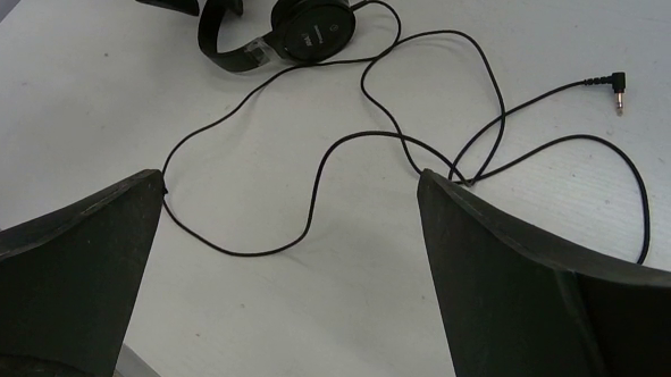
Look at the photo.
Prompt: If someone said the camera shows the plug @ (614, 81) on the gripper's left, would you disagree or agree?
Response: disagree

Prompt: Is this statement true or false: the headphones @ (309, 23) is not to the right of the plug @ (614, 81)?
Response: true

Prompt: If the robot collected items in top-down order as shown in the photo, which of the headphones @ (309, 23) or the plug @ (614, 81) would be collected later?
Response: the plug

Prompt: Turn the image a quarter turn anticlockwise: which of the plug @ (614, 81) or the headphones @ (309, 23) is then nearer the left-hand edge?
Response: the headphones

